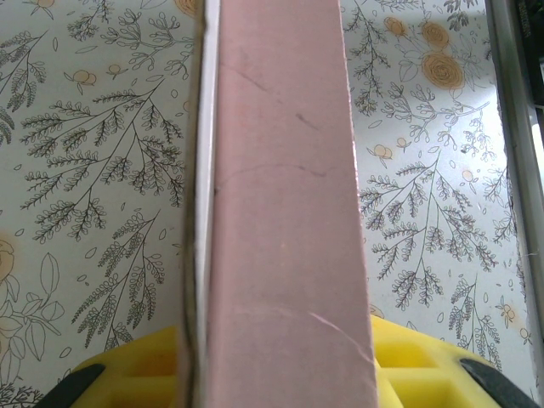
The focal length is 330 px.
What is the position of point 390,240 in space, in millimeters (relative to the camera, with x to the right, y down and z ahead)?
(73, 23, 210)

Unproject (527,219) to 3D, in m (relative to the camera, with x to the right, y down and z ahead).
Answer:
(0.184, 0.011, 0.238)

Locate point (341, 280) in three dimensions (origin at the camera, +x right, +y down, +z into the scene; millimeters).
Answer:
(11, 13, 54)

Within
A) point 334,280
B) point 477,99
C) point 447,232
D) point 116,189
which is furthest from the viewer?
point 477,99

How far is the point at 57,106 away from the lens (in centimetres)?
19.7

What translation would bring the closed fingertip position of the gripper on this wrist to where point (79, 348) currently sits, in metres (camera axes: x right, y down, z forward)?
(-0.095, 0.034, 0.063)

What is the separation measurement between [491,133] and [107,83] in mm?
285

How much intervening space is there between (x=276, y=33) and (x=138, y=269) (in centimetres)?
14.5

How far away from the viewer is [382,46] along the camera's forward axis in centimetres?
27.1

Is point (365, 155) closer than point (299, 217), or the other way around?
point (299, 217)

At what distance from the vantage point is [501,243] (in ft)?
0.741

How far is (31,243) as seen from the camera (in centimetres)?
16.8

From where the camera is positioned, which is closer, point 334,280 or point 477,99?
point 334,280

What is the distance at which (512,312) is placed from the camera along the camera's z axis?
0.686 feet

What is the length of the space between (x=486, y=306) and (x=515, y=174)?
0.362ft

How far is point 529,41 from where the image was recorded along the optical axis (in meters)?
0.309

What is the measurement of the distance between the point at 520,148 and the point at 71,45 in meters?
0.338

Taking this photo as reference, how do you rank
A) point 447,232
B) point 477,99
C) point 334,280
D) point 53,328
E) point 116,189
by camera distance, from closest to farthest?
point 334,280, point 53,328, point 116,189, point 447,232, point 477,99

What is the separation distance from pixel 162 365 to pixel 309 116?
0.063 m

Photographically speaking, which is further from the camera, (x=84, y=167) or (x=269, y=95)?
(x=84, y=167)

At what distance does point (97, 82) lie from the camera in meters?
0.208

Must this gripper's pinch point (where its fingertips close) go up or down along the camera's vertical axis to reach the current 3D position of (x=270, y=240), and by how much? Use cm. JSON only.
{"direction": "up", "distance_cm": 2.8}

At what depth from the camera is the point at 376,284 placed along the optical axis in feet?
0.649

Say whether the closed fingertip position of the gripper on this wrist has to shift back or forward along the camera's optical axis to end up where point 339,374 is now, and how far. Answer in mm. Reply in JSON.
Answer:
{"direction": "back", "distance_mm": 43}

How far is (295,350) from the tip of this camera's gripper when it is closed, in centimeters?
4.5

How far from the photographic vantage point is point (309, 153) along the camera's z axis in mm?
61

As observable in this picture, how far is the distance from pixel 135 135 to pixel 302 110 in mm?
165
